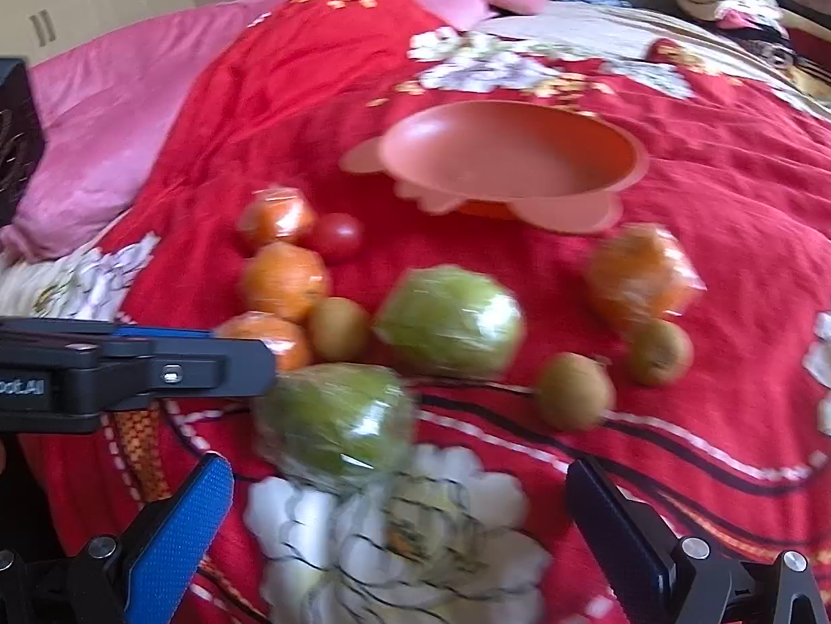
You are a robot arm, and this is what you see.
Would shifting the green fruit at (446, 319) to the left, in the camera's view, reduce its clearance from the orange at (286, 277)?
Yes

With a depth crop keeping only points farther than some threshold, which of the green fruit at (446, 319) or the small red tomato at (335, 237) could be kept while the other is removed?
The small red tomato

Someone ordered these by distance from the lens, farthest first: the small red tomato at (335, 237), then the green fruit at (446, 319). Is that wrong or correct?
Correct

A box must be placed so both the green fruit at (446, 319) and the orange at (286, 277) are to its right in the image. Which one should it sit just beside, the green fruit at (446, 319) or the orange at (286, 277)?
The orange

